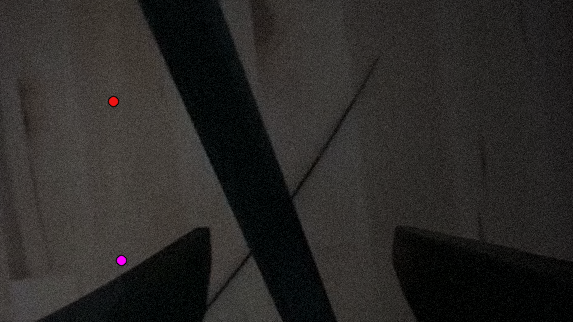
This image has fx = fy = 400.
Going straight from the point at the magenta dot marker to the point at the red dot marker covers 7.7 centimetres.
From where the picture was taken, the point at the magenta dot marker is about 18.6 centimetres away.
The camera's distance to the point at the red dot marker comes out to 18.7 centimetres.
